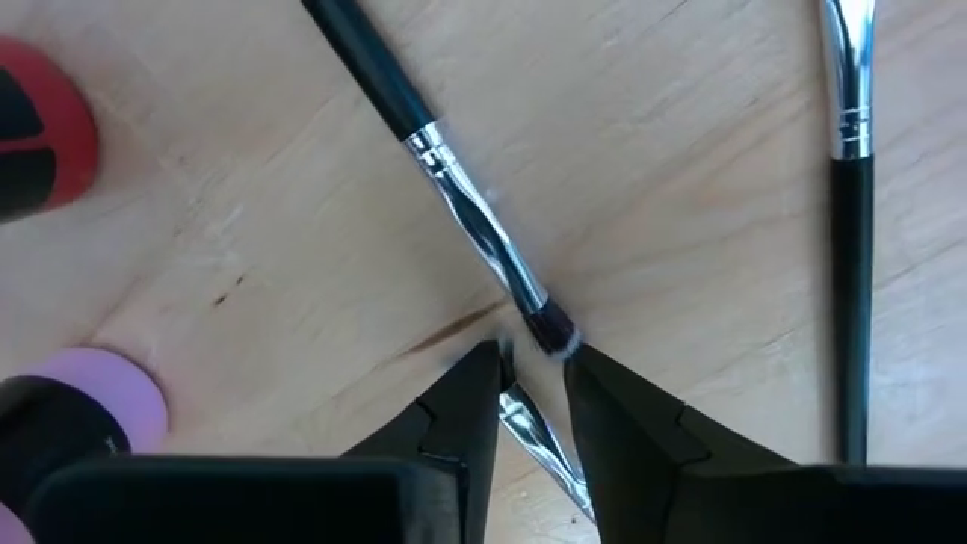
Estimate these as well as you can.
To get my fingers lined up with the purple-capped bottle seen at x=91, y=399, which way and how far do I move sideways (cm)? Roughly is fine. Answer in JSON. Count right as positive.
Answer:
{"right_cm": -10}
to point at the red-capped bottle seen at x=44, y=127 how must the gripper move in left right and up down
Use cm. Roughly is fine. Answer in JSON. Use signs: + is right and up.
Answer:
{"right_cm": -9, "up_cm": 5}
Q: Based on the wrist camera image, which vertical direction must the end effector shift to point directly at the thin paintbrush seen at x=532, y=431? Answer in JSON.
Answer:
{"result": "down"}
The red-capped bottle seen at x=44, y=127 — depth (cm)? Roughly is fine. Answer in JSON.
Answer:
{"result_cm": 8}
